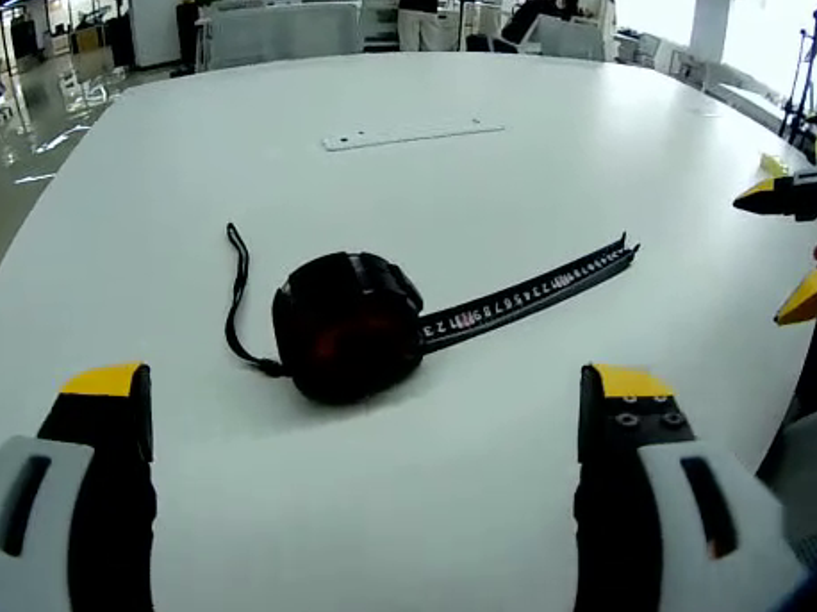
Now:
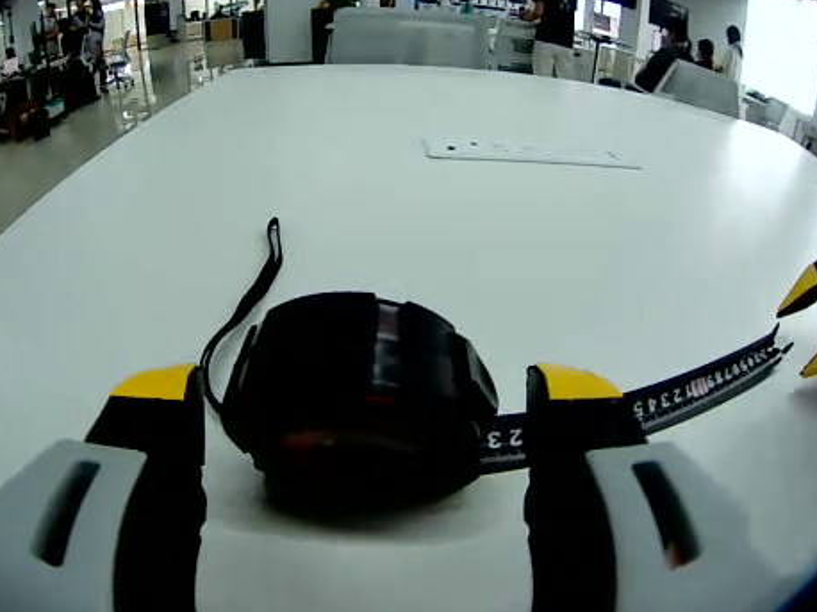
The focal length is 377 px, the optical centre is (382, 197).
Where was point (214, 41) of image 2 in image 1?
[82, 53]
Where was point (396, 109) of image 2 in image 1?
[288, 110]
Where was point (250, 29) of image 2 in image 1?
[117, 36]
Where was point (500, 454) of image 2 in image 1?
[433, 338]
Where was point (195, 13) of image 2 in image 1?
[60, 26]
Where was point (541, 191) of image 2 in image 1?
[421, 164]
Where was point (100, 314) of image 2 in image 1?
[124, 332]
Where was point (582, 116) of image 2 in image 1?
[448, 89]
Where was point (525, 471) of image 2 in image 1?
[453, 347]
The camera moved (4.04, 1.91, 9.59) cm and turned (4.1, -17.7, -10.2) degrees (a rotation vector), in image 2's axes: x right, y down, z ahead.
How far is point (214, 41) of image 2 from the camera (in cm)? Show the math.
Same point in image 1: (82, 53)
Lens distortion: too large to triangulate
Depth by eye ~ 518.3 cm
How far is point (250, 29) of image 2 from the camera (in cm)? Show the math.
Same point in image 1: (117, 36)
Lens distortion: too large to triangulate
Depth by eye ~ 487.8 cm
